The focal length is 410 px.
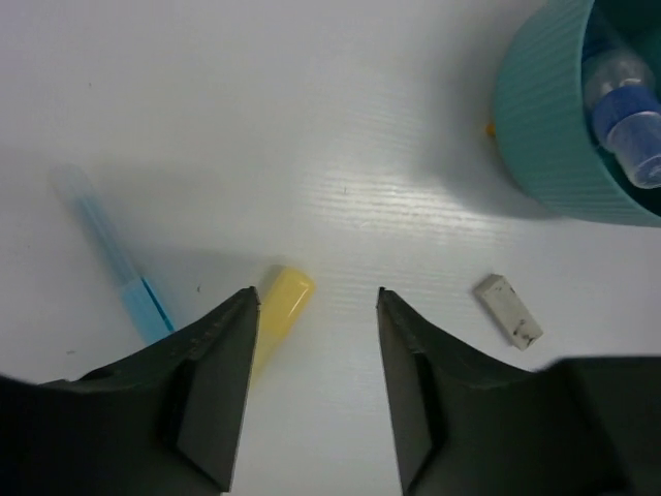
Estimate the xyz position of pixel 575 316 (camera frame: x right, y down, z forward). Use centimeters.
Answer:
(17.8, 5.0, 29.7)

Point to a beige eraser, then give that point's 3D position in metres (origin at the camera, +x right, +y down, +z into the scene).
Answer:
(508, 310), at (0.121, 0.043, 0.279)

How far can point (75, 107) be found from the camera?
23.2 centimetres

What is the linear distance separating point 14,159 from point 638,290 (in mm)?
428

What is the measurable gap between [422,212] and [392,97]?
7.7cm

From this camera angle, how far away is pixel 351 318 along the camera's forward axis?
27.0 centimetres

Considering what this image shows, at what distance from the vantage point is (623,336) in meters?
0.305

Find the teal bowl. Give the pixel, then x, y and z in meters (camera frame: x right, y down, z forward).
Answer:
(547, 134), at (0.111, -0.059, 0.209)

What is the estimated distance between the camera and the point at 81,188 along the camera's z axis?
0.774ft

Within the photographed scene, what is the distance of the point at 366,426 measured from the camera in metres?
0.279

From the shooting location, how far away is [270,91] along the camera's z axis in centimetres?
24.8

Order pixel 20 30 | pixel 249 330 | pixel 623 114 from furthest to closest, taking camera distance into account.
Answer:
pixel 20 30
pixel 623 114
pixel 249 330

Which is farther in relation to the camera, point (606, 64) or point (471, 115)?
point (471, 115)

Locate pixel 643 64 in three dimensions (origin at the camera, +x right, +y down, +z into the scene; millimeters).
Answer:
(134, -80, 174)

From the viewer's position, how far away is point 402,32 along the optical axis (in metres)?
0.257

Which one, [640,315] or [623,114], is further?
[640,315]

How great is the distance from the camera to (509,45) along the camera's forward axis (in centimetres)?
26.8

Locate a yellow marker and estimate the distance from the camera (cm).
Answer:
(281,305), 24.8 cm

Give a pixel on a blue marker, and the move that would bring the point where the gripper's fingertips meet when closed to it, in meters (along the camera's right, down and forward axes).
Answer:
(114, 257), offset (-0.122, -0.013, 0.086)

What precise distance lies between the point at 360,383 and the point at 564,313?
158 mm

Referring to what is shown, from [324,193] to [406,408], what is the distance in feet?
0.595
